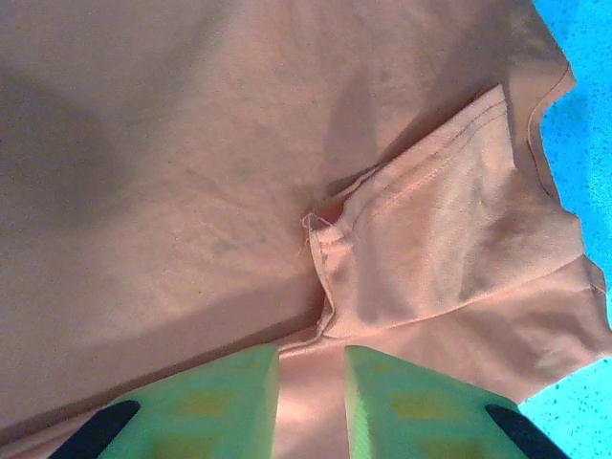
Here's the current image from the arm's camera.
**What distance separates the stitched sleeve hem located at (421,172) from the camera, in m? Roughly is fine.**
In this image, the depth of the stitched sleeve hem located at (421,172) is roughly 0.20 meters.

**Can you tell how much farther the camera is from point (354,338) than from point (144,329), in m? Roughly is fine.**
The additional distance from the camera to point (354,338), beyond point (144,329), is 0.03 meters.

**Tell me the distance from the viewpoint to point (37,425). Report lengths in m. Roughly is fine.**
Measured from the camera, point (37,425) is 0.15 meters away.

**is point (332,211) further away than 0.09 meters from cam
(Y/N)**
Y

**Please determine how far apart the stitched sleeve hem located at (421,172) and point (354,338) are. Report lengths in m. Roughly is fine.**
The distance from the stitched sleeve hem located at (421,172) to point (354,338) is 0.10 meters.

